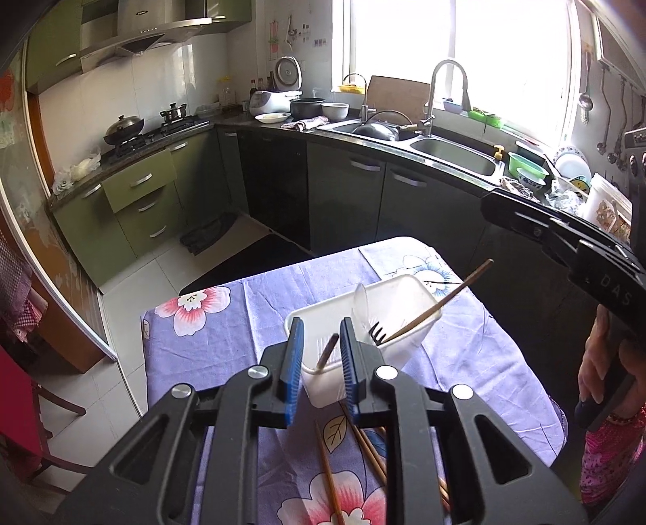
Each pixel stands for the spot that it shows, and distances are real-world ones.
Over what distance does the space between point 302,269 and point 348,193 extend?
638 millimetres

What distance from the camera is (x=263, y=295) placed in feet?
1.411

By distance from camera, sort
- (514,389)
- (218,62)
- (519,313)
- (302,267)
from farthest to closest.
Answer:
(218,62)
(519,313)
(302,267)
(514,389)

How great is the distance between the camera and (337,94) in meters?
1.299

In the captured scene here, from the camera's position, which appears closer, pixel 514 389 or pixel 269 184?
pixel 514 389

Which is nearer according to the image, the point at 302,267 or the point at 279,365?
the point at 279,365

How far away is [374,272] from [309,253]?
3.537 feet

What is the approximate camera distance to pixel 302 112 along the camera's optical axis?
115.5 centimetres

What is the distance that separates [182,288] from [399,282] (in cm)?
146.7

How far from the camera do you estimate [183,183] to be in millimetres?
1452

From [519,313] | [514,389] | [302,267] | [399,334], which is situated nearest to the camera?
[399,334]

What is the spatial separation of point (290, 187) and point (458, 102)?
100.9 cm

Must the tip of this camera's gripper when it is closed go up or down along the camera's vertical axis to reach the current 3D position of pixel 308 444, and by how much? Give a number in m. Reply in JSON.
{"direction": "down", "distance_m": 0.190}

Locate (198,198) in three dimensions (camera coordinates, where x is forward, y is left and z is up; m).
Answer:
(1.619, 0.893, 0.483)

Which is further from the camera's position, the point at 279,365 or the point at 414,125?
the point at 414,125

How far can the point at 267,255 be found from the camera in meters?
1.548

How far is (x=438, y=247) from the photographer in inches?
33.26

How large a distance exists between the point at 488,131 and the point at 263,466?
140.6 cm

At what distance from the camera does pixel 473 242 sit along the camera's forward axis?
72.5cm

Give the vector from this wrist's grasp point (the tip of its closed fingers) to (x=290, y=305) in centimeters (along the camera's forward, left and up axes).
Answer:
(28.5, 5.1, -3.3)

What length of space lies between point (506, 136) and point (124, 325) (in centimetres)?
232.3

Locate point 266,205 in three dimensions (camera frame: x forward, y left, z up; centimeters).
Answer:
(154.7, 35.0, 38.2)

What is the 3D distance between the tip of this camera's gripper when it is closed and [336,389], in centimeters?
14.4

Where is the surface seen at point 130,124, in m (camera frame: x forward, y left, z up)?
(1.055, 1.236, 0.907)

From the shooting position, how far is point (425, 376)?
1.029ft

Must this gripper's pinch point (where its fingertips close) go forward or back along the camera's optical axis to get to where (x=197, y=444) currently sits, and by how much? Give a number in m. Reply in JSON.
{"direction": "back", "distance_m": 0.077}

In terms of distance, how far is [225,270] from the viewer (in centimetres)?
146.2
